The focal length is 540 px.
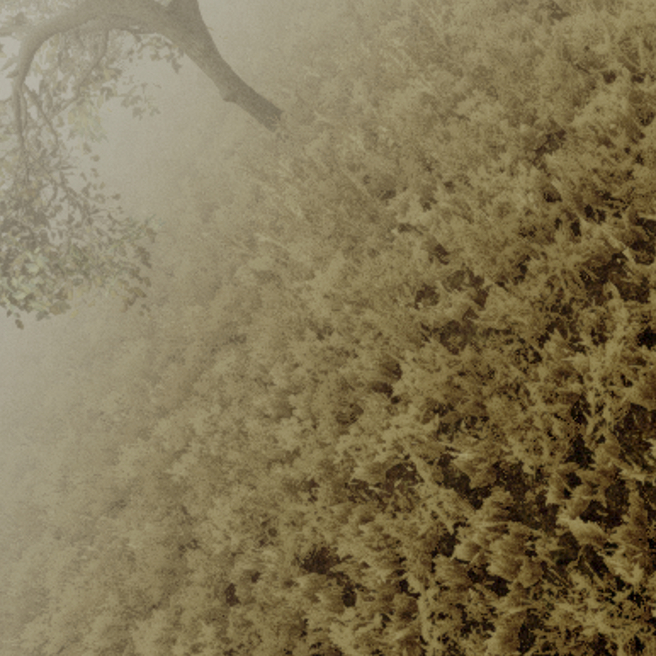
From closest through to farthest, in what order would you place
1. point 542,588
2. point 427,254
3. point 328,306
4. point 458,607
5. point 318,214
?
point 542,588, point 458,607, point 427,254, point 328,306, point 318,214

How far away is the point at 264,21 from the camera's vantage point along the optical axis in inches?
503

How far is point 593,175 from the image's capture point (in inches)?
144

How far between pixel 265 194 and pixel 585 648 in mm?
7137

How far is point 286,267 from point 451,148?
3.35 meters

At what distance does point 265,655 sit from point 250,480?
5.48ft

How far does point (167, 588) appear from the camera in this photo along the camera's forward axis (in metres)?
6.88

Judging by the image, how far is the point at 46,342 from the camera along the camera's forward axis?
16292 mm

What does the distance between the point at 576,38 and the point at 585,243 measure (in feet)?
7.26

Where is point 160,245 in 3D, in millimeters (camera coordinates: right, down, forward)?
(-3316, -1715, 11685)

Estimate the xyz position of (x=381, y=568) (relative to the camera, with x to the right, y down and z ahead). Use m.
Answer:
(0.45, 1.87, 4.34)

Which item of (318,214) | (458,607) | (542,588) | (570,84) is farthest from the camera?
(318,214)

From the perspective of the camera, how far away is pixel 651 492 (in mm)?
3172

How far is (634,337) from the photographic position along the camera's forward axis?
347cm

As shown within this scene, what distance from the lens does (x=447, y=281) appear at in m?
5.35

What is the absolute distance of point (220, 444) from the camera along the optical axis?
7080mm

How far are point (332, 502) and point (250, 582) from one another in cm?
155

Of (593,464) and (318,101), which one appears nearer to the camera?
(593,464)

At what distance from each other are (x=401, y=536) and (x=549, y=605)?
118 cm

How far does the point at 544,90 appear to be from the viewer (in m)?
4.60

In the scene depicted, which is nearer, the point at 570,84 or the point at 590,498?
the point at 590,498

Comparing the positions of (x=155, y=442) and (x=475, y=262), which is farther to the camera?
(x=155, y=442)

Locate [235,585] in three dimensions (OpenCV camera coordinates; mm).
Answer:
(-925, 2709, 6130)
